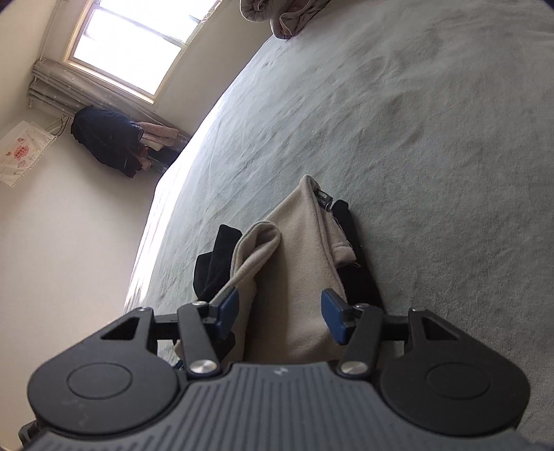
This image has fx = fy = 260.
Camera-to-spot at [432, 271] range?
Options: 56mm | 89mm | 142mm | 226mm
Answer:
142mm
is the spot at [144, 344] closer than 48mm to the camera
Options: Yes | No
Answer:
No
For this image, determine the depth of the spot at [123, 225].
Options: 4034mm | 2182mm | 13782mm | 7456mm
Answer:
2182mm
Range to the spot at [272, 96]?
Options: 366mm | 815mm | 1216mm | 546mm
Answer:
546mm
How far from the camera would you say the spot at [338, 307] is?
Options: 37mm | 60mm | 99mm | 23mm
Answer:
99mm
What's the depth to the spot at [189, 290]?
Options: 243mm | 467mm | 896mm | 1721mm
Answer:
467mm
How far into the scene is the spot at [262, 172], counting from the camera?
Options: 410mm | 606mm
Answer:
410mm
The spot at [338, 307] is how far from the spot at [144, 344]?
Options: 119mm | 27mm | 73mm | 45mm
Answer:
73mm
